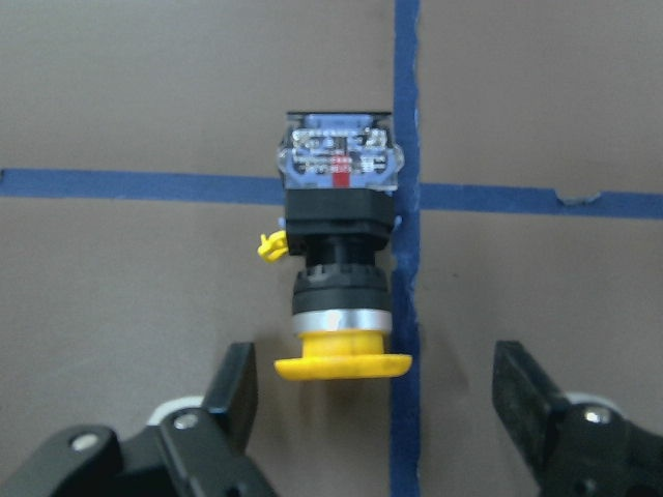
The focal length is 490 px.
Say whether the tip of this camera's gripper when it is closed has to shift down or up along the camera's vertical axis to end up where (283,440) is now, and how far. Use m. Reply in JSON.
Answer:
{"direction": "down", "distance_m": 0.022}

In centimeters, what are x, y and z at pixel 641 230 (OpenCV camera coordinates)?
(10.8, -0.6, 17.3)

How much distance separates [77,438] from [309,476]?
7.5 centimetres

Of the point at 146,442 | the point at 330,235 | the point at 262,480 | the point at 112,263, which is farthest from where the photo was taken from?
the point at 112,263

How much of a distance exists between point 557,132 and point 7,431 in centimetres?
21.0

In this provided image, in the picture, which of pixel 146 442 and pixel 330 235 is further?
pixel 330 235

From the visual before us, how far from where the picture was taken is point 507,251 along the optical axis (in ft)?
0.552

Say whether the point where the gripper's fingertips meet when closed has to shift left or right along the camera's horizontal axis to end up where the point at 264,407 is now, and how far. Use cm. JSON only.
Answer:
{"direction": "left", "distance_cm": 3.5}

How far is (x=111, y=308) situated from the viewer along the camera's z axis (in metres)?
0.157

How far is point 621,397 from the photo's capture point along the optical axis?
16.0 centimetres

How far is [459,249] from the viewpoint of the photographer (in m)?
0.168

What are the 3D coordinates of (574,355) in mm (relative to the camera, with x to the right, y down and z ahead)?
(79, 36, 162)

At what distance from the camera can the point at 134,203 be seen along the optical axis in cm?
16.5

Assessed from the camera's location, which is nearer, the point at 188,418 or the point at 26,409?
the point at 188,418

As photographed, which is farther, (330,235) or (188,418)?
(330,235)

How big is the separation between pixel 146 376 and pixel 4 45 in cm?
13.1

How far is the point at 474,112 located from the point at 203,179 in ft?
0.332

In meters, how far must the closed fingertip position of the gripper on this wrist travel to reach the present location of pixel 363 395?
0.010

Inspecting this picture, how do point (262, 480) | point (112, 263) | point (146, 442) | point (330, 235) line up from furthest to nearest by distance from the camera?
point (112, 263), point (330, 235), point (146, 442), point (262, 480)

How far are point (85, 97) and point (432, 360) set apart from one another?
15.2 centimetres

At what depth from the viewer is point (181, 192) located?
166 millimetres

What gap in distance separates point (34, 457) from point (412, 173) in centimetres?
13.4

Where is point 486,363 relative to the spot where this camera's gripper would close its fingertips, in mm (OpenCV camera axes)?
(37, 0, 1)

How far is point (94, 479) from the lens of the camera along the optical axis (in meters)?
0.091

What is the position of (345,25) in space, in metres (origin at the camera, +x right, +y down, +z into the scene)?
(0.002, -0.084, 0.183)

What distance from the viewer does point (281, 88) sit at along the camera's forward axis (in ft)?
0.579

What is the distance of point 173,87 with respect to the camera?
0.572ft
